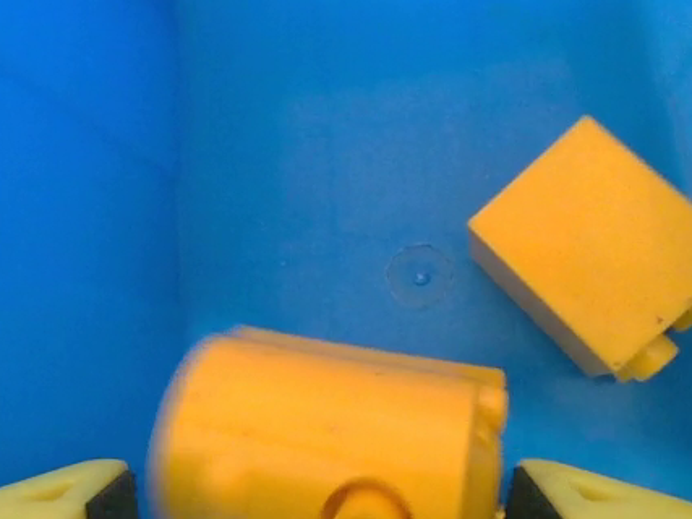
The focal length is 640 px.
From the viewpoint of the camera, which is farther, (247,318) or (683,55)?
(247,318)

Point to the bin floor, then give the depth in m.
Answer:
(329, 159), 0.170 m

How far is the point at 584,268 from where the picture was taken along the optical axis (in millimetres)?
119

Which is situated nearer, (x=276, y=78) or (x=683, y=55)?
(x=683, y=55)

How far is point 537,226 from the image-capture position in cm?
12.4

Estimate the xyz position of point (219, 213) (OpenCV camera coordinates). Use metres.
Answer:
(-0.035, -0.013, 0.173)

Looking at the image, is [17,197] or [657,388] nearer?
[17,197]

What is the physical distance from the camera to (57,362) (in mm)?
117

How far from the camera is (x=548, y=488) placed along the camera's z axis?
0.08 m

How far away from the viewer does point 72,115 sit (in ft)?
0.43

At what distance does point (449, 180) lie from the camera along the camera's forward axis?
0.529 ft

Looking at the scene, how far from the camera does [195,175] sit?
0.578 ft

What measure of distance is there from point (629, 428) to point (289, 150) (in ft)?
0.35

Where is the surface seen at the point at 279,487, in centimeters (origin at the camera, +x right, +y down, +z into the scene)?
(-0.9, 3.0, 8.4)

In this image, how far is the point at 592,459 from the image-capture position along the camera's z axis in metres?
0.14

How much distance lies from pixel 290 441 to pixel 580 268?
0.07 m

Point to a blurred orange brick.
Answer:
(329,476)

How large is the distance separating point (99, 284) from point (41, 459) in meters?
0.04

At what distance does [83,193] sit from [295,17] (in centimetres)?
8.5
